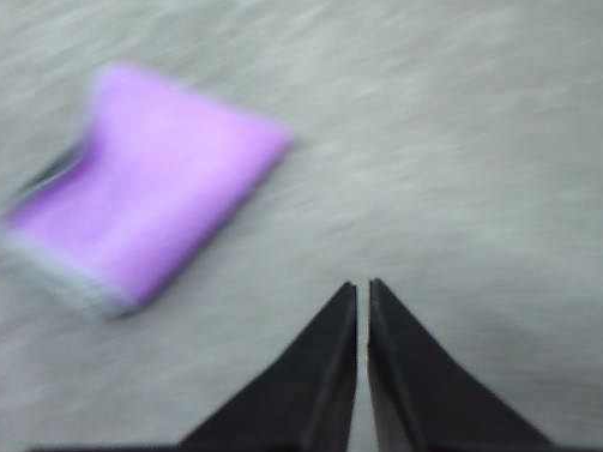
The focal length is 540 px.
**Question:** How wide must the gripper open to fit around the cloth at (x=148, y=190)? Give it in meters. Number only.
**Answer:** 0.134

